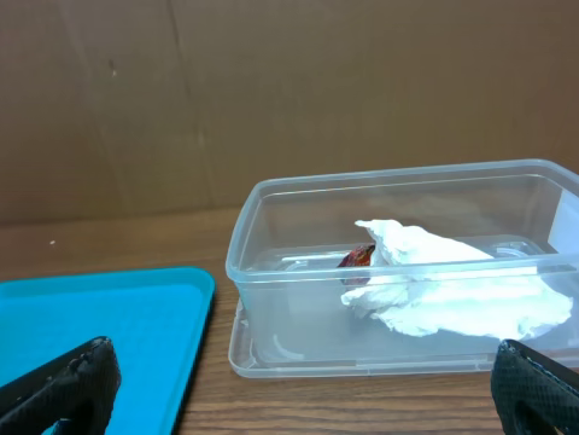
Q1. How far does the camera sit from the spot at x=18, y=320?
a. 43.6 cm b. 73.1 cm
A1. a

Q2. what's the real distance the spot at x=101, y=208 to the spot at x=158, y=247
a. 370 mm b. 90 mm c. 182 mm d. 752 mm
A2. c

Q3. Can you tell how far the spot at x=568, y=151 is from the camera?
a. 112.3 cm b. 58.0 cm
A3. b

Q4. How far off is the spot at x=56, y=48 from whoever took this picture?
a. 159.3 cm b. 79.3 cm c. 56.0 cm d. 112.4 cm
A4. c

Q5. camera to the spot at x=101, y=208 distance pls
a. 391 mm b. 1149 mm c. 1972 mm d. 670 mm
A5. d

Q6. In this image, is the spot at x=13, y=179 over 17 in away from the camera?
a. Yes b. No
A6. a

